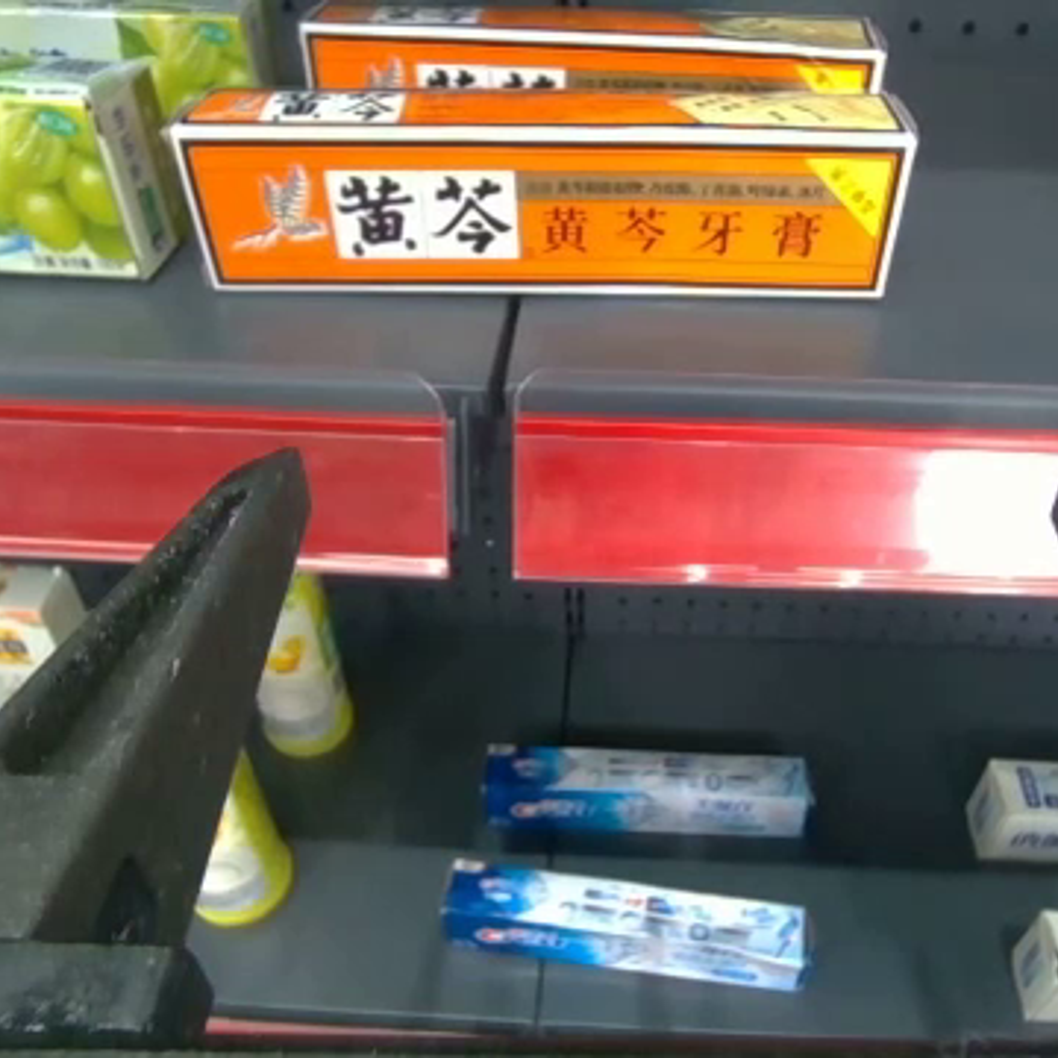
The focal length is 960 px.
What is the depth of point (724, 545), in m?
0.246
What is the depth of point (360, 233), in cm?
26.1
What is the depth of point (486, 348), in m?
0.251
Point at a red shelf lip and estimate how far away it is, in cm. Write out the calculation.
Location: (659, 501)
Opposite edges: (1027, 593), (1032, 429)
Apparent size = sqrt((1032 - 1027)^2 + (593 - 429)^2) = 164 px
Physical size: about 4.3 cm
Distance = focal length * physical size / apparent size = 960 * 4.3 / 164 = 25.2 cm
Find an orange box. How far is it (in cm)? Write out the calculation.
Location: (551, 192)
Opposite edges: (191, 188), (903, 196)
Apparent size = sqrt((903 - 191)^2 + (196 - 188)^2) = 712 px
Physical size: about 18.8 cm
Distance = focal length * physical size / apparent size = 960 * 18.8 / 712 = 25.3 cm
